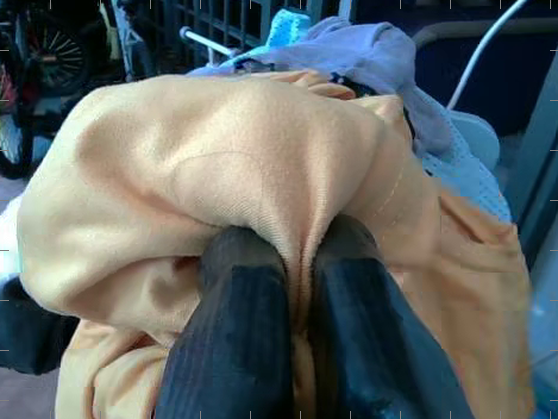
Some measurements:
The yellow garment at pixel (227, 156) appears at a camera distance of three inches.
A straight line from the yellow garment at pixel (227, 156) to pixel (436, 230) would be two inches long.
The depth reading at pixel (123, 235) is four inches.
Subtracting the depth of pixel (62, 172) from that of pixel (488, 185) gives fourteen inches.
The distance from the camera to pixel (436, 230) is five inches.
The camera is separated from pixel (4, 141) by fifty-nine inches.
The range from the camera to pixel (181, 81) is four inches.
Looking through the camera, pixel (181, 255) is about four inches away.
